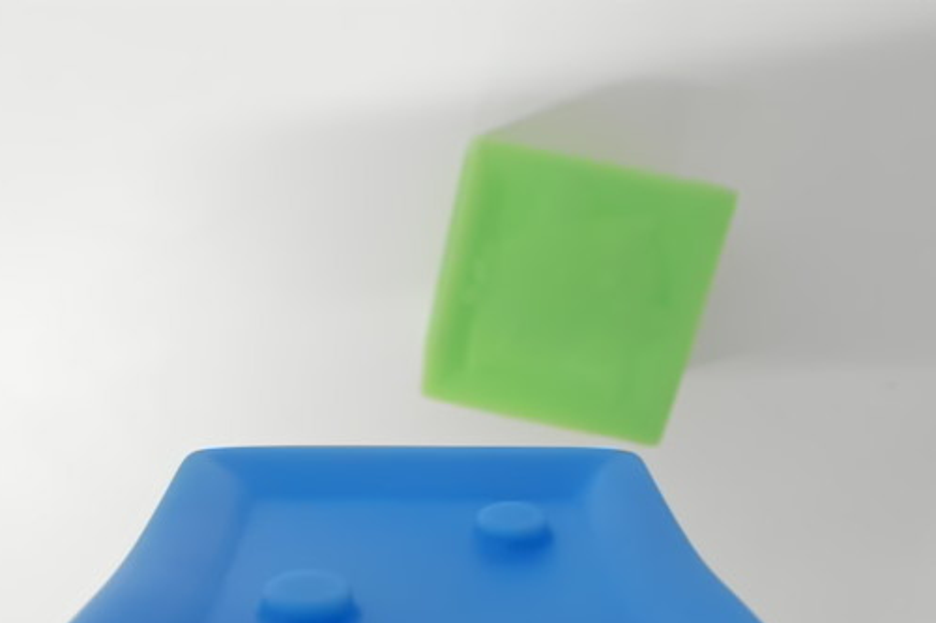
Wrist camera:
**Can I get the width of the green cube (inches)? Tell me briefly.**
My estimate is 2.1 inches.

